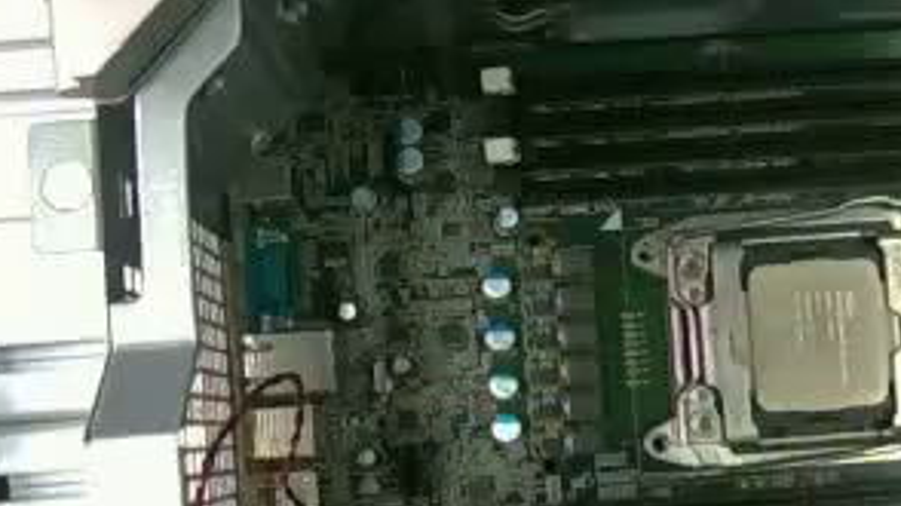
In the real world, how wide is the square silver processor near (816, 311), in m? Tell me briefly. 0.041 m wide.
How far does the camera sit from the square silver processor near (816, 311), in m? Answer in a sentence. I'd say 0.352 m.
